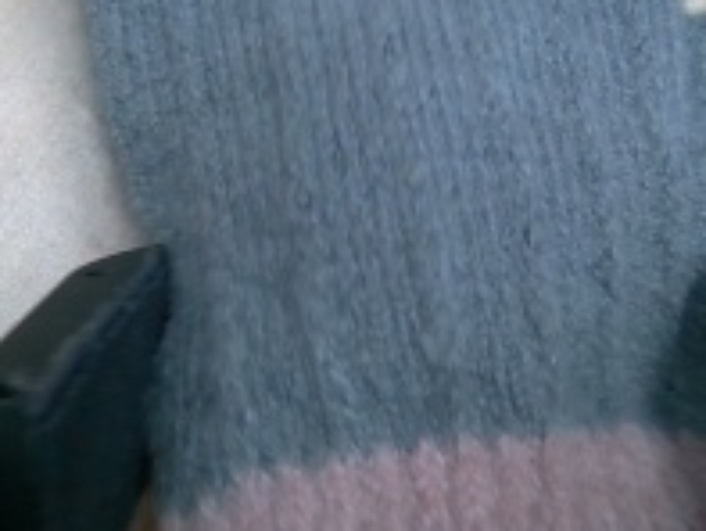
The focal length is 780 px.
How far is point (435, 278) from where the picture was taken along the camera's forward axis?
88 millimetres

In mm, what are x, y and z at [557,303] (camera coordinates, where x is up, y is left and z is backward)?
(-4, -24, -90)

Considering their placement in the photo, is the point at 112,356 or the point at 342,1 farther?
the point at 342,1

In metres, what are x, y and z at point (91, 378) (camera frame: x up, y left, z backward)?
(-0.010, 0.023, -0.070)

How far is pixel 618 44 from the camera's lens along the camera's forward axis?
0.10m

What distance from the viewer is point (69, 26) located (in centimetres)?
11.8

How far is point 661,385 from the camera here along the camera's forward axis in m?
0.09

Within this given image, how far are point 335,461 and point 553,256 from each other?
0.112ft

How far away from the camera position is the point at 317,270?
0.286 feet

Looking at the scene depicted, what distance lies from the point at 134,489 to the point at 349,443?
0.02m

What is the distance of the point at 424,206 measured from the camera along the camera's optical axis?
0.09 m

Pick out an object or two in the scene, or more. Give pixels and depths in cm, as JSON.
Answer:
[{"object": "glove", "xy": [413, 141], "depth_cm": 9.1}]

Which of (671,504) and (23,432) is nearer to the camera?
(23,432)

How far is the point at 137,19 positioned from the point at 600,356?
0.07 metres

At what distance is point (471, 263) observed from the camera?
0.09 meters

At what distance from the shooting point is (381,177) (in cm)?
8.9

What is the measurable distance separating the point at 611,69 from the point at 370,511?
0.201 feet
